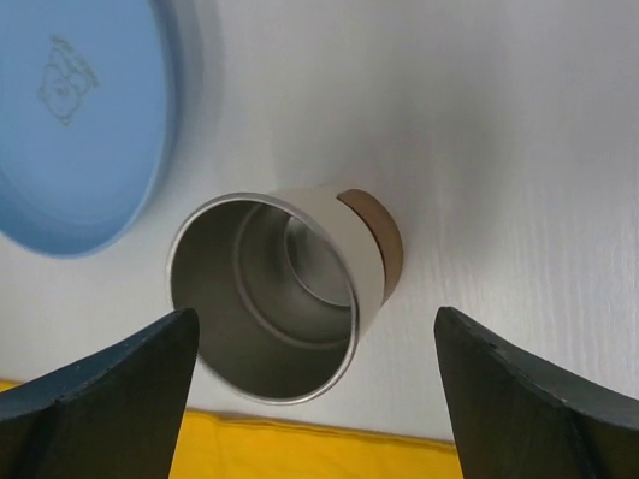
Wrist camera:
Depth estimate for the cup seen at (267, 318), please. 21.3 centimeters.
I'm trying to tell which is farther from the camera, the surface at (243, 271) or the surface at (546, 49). The surface at (243, 271).
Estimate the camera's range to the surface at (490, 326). 21.2 centimeters.
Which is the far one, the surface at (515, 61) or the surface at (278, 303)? The surface at (278, 303).
